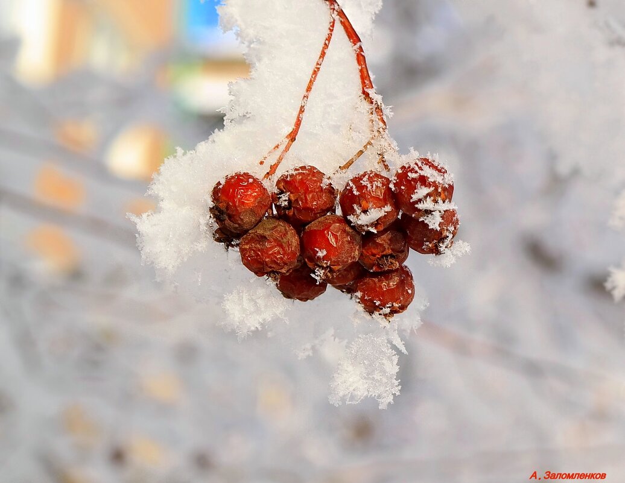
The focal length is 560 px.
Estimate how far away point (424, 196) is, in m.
0.072
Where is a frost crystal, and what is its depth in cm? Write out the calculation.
Location: (366, 372)
Edge pixels: (339, 404), (388, 343)
Apparent size = √((388 - 339)² + (404 - 343)²) = 78 px
Actual size ≈ 1.3 cm
Depth = focal length × actual size / apparent size = 560 × 1.3 / 78 = 9.3 cm
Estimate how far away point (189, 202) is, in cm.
8.6
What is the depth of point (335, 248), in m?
0.072
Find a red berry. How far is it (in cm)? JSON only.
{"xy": [421, 185], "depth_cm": 7.2}
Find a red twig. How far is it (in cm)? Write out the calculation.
Location: (304, 102)
Edge pixels: (265, 178), (335, 9)
Apparent size = √((335 - 265)² + (178 - 9)²) = 183 px
Actual size ≈ 2.6 cm
Depth = focal length × actual size / apparent size = 560 × 2.6 / 183 = 8.0 cm
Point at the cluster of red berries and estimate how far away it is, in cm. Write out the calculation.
Location: (332, 238)
Edge pixels: (216, 230), (456, 230)
Apparent size = 456 - 216 = 240 px
Actual size ≈ 3.2 cm
Depth = focal length × actual size / apparent size = 560 × 3.2 / 240 = 7.5 cm
